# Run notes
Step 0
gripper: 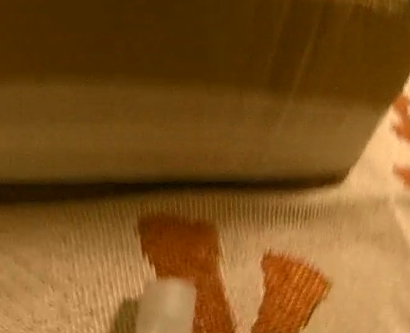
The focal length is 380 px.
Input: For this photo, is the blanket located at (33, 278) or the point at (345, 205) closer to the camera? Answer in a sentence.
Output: That would be the blanket located at (33, 278).
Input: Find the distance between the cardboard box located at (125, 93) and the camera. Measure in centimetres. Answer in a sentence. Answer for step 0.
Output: It's about 12.1 centimeters away.
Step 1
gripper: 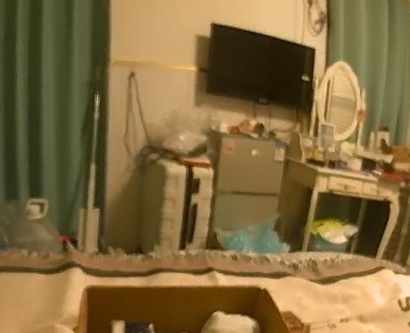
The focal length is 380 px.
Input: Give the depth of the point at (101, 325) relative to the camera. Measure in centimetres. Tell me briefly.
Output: Looks like 40.2 centimeters.
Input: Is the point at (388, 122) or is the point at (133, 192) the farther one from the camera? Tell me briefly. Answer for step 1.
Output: Farther: the point at (388, 122)
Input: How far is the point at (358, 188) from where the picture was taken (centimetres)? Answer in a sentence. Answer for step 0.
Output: It's 20.7 centimeters away.
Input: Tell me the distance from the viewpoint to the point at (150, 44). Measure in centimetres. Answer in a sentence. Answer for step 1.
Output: The camera is 216.4 centimeters from the point at (150, 44).
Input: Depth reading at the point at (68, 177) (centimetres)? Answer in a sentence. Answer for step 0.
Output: It's about 14.1 centimeters away.
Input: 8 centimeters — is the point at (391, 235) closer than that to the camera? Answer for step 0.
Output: No.
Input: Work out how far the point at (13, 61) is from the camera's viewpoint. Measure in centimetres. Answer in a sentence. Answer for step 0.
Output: The point at (13, 61) sits about 10.2 centimeters away.
